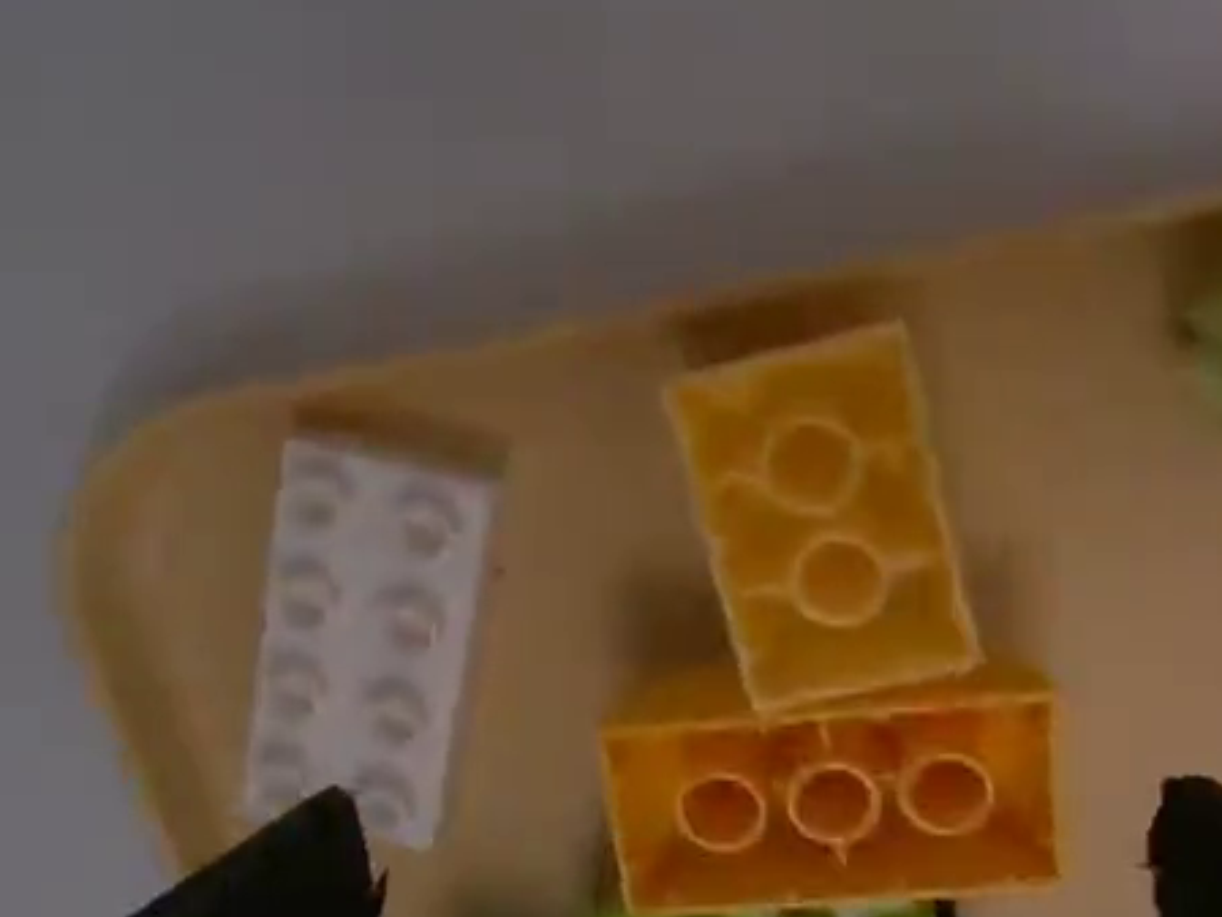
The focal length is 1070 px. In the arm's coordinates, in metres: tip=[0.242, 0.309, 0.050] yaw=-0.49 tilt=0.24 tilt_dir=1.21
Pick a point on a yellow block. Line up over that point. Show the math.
Yellow block: at (826, 526)
Spot straight below the gripper: (777, 630)
Error right in the picture ~ 0.006 m
Error up in the picture ~ 0.014 m
Picture right, in the arm's axes = (cos(yaw), sin(yaw)) = (cos(-0.49), sin(-0.49)) = (0.882, -0.471)
Picture up, in the arm's axes = (-sin(yaw), cos(yaw)) = (0.471, 0.882)
Move = error right * picture right + error up * picture up = 0.006 * (0.882, -0.471) + 0.014 * (0.471, 0.882) = (0.012, 0.010) m
Target = tip + move = (0.242, 0.309) + (0.012, 0.010) = (0.254, 0.319) m
Length of the move = sqrt(0.012**2 + 0.010**2) = 0.016 m
Lined up to begin with (within 0.02 m)? 0.016 < 0.02, so yes
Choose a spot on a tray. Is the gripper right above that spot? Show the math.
Tray: at (1106, 559)
Spot straight below the gripper: (777, 630)
Error right in the picture ~ 0.051 m
Error up in the picture ~ 0.002 m
Picture right, in the arm's axes = (cos(yaw), sin(yaw)) = (cos(-0.49), sin(-0.49)) = (0.882, -0.471)
Picture up, in the arm's axes = (-sin(yaw), cos(yaw)) = (0.471, 0.882)
Move = error right * picture right + error up * picture up = 0.051 * (0.882, -0.471) + 0.002 * (0.471, 0.882) = (0.046, -0.022) m
Target = tip + move = (0.242, 0.309) + (0.046, -0.022) = (0.288, 0.287) m
Length of the move = sqrt(0.046**2 + (-0.022)**2) = 0.051 m
Lined up (within 0.02 m)? 0.051 >= 0.02, so no
